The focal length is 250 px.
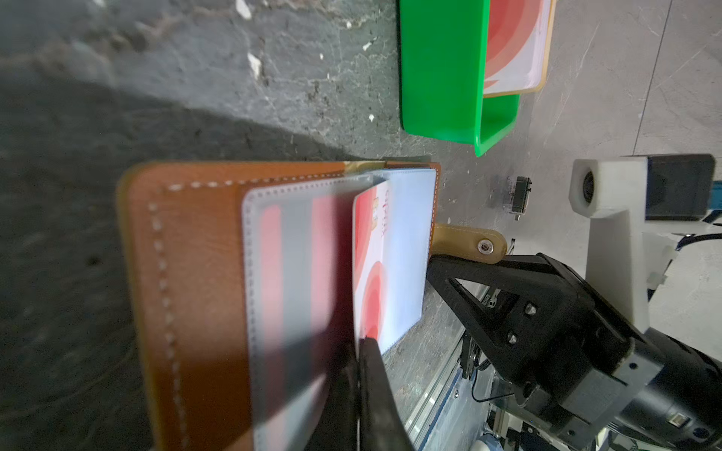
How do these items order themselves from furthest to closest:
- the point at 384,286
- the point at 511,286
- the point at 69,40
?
the point at 511,286, the point at 384,286, the point at 69,40

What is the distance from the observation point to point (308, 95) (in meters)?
0.085

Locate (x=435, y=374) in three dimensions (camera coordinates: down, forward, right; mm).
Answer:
(156, 260, 77)

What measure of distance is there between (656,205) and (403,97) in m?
0.137

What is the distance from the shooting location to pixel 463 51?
0.098 metres

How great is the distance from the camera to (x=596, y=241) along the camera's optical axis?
0.156 metres

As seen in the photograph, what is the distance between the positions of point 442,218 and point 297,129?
6.03 inches

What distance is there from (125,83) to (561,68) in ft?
2.422

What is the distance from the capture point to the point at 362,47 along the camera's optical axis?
0.334 feet

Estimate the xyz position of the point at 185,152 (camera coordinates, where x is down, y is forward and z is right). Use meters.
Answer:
(-0.014, 0.060, -0.042)

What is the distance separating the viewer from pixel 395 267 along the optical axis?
0.132m

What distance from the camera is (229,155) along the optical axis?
0.068 m

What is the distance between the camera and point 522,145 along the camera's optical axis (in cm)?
49.2

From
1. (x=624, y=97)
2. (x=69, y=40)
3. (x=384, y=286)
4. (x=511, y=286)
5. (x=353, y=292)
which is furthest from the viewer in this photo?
(x=624, y=97)

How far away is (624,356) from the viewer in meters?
0.115

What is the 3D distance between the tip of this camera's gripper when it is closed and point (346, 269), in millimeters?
32

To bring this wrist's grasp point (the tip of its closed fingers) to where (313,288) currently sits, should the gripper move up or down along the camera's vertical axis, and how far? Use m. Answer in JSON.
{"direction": "up", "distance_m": 0.029}

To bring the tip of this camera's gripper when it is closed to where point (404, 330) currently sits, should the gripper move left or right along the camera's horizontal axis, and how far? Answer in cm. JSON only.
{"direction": "right", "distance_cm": 2.9}

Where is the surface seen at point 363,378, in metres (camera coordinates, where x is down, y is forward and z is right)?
(0.045, 0.074, 0.001)

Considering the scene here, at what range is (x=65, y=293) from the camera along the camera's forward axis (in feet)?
0.158

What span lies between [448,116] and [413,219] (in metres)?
0.052

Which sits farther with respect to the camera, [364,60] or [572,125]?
[572,125]

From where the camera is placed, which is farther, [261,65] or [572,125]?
[572,125]

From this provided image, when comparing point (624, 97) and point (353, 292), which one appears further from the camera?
point (624, 97)

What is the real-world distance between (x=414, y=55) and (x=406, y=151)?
0.146 ft

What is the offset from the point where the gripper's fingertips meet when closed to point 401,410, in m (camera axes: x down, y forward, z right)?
(0.096, 0.107, 0.034)

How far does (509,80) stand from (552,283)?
10.8cm
